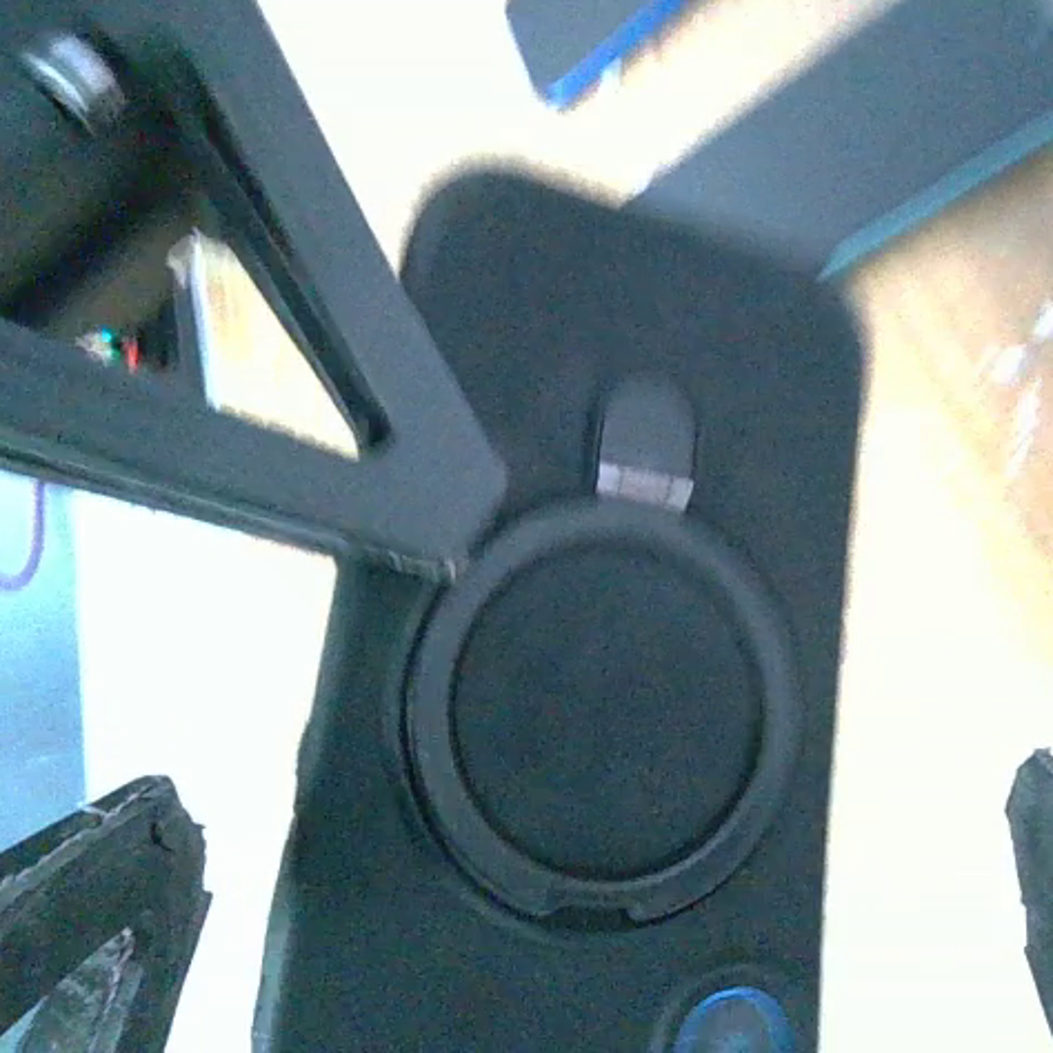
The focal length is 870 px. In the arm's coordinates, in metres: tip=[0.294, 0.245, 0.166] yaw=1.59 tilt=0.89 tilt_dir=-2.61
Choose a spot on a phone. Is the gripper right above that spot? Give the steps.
Phone: at (963, 81)
Where the gripper would land: (697, 814)
Offset right in the picture ≈ 0.037 m
Offset up in the picture ≈ 0.189 m
Picture right, in the arm's axes = (cos(yaw), sin(yaw)) = (cos(1.59), sin(1.59)) = (-0.019, 1.000)
Picture up, in the arm's axes = (-sin(yaw), cos(yaw)) = (-1.000, -0.019)
Move = offset right × picture right + offset up × picture up = 0.037 × (-0.019, 1.000) + 0.189 × (-1.000, -0.019) = (-0.190, 0.033) m
New position = tip + move = (0.294, 0.245) + (-0.190, 0.033) = (0.104, 0.278) m
Length of the move = √((-0.190)² + 0.033²) = 0.193 m
Lined up (within 0.02 m)? 0.193 ≥ 0.02, so no
